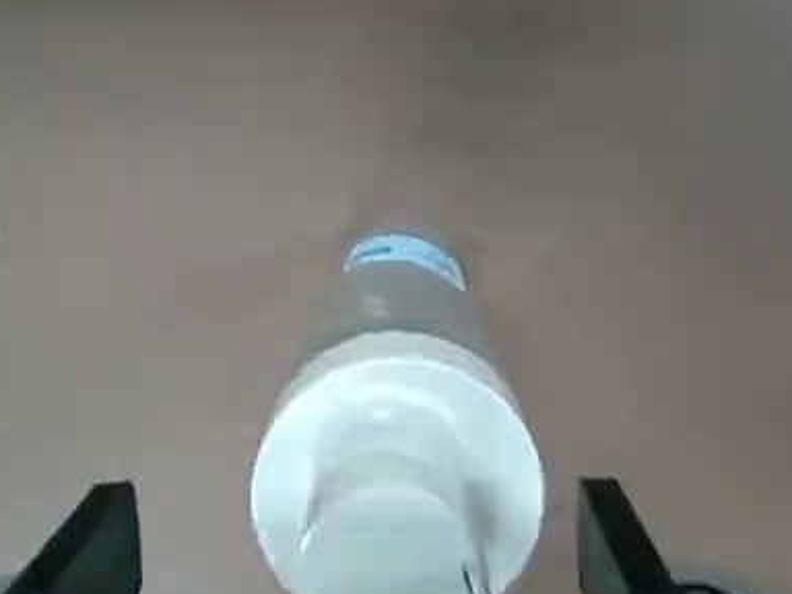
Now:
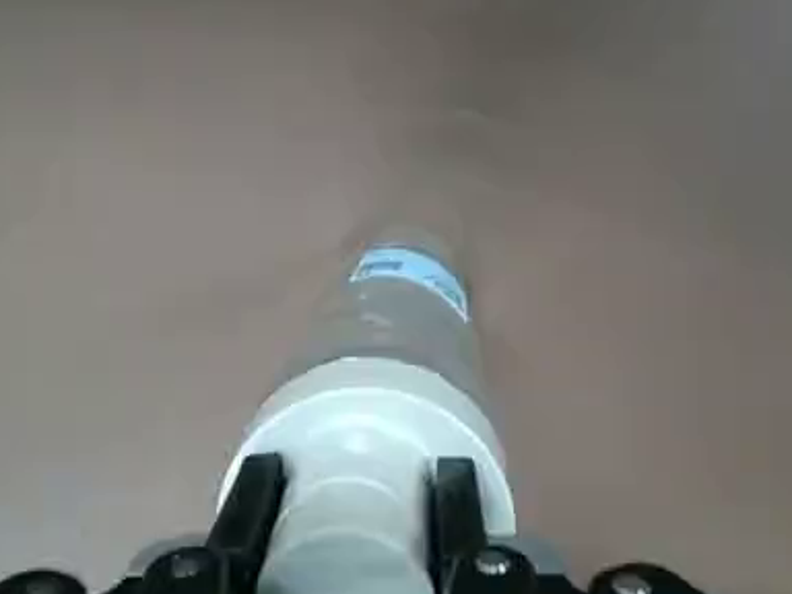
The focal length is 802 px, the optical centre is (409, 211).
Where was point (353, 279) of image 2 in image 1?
[349, 267]
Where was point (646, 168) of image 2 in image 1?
[634, 147]
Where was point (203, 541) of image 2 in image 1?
on the gripper
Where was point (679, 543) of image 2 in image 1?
[681, 516]
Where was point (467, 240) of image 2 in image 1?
[460, 225]
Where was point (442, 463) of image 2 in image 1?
moved
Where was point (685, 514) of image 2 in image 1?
[686, 487]
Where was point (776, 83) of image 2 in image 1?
[759, 59]
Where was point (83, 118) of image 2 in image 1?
[79, 120]
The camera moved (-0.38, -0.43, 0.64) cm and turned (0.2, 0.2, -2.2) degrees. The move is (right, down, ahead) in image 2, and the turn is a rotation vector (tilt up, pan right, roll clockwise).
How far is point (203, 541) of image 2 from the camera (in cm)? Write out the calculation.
Match in image 1: it moves with the camera, so can't triangulate
Depth by eye ≈ 12.0 cm
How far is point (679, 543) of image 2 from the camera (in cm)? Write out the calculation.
Match in image 1: (681, 516)
Lens distortion: small
Corrected for the turn = (681, 516) rotated by (-0.2, -0.2, 2.2) degrees = (666, 529)
Disparity in y = 529 - 543 = -14 px
Pixels from centre = 529 - 211 = 318 px
Depth = (focal length * move down - pixels from centre * move ahead) / disparity = (802 * (-0.43) - 318 * 0.64) / (-14) = (-344.86 - 203.52) / (-14) = -548.38 / (-14) = 39.2 cm
